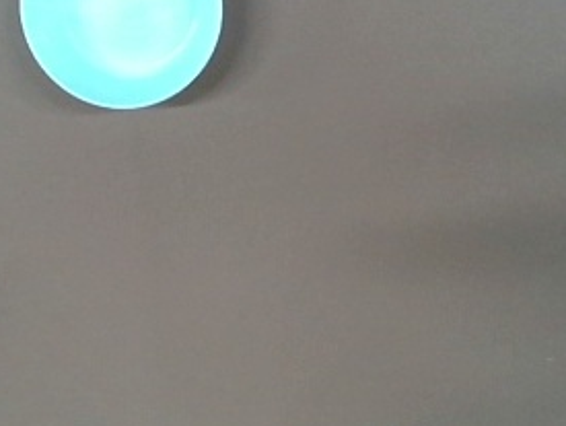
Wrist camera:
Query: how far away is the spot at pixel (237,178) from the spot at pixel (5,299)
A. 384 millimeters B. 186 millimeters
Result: B
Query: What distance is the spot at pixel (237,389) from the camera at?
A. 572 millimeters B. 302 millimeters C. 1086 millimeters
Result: A
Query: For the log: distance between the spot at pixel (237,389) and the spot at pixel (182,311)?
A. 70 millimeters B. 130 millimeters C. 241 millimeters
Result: A
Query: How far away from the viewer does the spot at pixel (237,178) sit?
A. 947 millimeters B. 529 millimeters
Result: B
